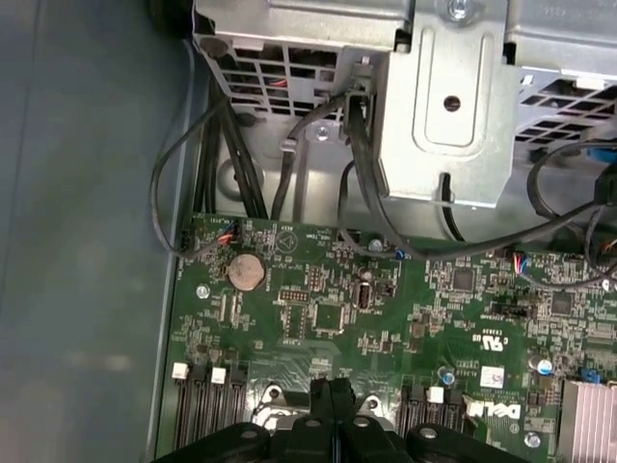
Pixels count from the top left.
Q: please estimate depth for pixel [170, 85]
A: The depth is 18.4 centimetres.
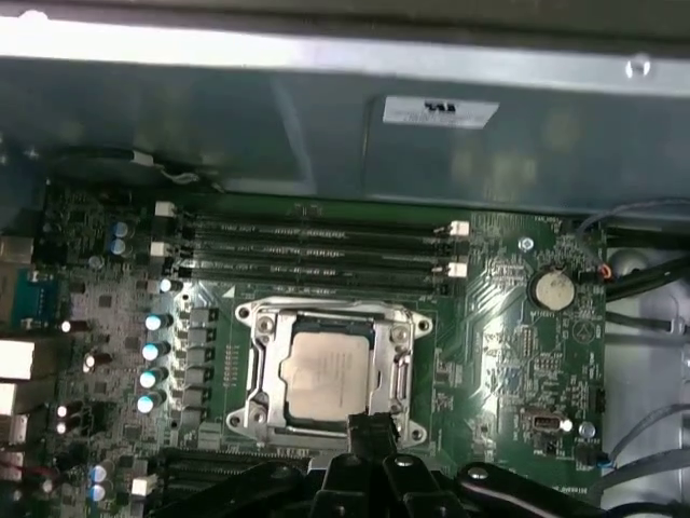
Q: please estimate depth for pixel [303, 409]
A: The depth is 21.3 centimetres.
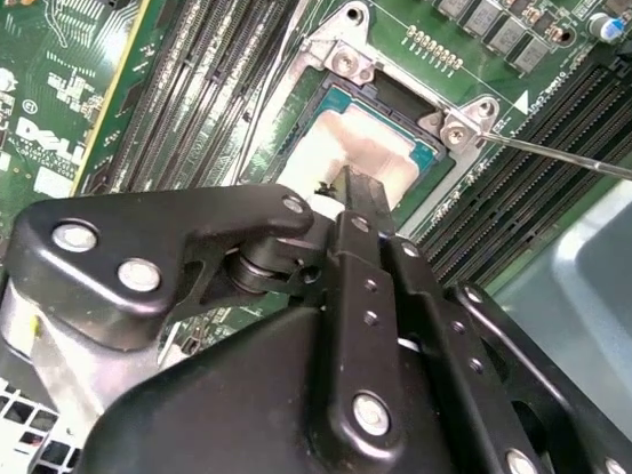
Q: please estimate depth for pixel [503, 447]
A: The depth is 6.8 centimetres.
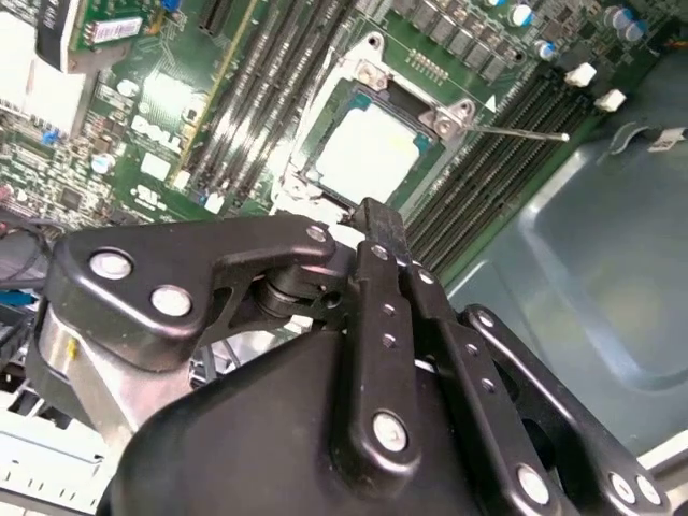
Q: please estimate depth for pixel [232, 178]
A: The depth is 23.2 centimetres.
